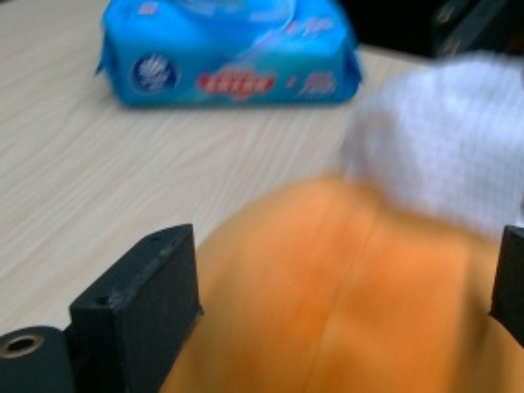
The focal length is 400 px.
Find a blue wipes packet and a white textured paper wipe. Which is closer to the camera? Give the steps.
Blue wipes packet: pixel (217, 52), depth ~ 30.2 cm
White textured paper wipe: pixel (444, 142), depth ~ 11.8 cm
Depths: 11.8 < 30.2
Answer: white textured paper wipe
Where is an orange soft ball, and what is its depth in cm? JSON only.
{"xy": [346, 348], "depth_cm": 10.4}
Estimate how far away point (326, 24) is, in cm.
33.4
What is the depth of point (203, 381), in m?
0.104
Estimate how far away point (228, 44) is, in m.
0.303
